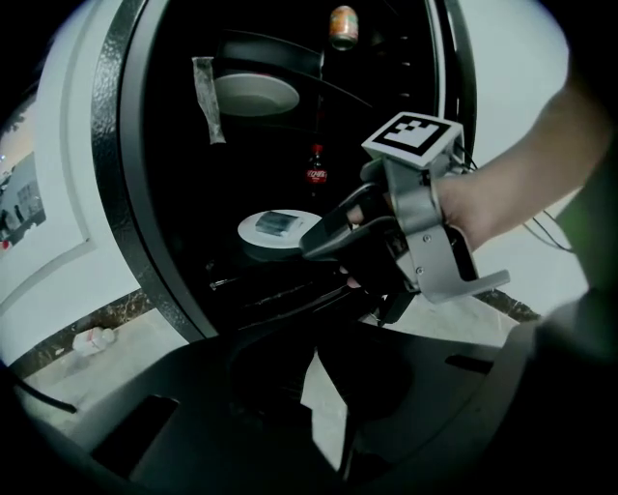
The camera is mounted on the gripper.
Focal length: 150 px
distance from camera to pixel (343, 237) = 4.7 inches
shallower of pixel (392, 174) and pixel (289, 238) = Pixel (392, 174)
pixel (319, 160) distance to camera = 12.1 inches
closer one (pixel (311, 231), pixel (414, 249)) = Pixel (414, 249)
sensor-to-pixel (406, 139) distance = 3.2 inches
